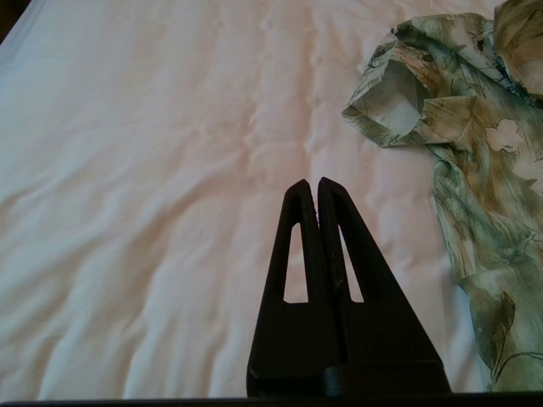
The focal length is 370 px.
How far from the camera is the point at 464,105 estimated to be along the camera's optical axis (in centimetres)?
37.1

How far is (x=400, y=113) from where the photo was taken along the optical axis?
39.9 centimetres

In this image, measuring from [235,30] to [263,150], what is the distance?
0.657 ft

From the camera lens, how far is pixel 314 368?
7.0cm

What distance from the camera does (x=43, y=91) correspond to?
420 mm

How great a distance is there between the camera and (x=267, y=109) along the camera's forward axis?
16.30 inches

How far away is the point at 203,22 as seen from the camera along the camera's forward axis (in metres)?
0.48

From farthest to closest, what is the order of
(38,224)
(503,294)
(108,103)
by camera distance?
(108,103), (38,224), (503,294)

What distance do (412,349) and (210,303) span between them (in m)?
0.25

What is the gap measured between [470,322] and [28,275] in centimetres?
36.7

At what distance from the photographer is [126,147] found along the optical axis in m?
0.38

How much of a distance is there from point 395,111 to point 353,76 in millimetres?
76

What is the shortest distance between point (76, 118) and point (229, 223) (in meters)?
0.21

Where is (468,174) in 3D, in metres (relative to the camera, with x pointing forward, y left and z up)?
(0.361, -0.199, 0.029)

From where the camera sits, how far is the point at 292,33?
47.6 cm

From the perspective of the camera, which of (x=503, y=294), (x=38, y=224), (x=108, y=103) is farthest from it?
(x=108, y=103)

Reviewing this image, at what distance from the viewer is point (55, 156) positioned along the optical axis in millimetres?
374

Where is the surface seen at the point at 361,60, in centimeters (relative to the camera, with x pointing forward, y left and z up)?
(45.4, -11.2, 17.9)

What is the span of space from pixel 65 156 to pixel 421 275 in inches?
14.16

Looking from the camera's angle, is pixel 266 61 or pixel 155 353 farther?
pixel 266 61

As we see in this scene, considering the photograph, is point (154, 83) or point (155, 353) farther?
point (154, 83)

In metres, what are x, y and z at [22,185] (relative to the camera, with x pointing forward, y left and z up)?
(0.355, 0.237, 0.017)

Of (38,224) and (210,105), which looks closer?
(38,224)
